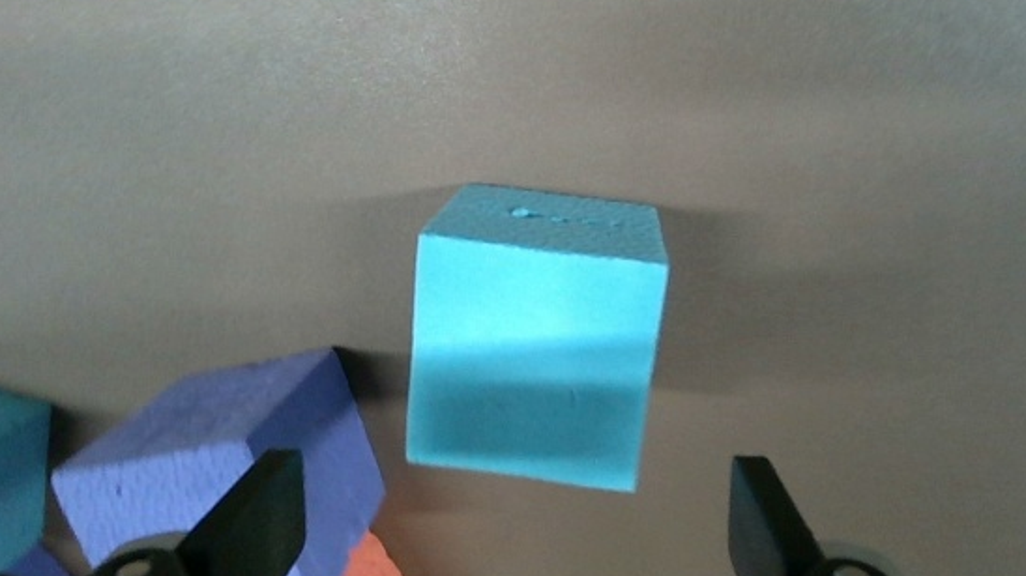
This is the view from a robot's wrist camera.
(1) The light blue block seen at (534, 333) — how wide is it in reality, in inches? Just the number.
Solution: 2.3
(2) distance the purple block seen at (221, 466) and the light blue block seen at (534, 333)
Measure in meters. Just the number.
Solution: 0.093
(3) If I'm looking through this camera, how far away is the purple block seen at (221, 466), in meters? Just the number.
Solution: 0.191
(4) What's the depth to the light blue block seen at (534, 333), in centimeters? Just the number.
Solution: 17.6
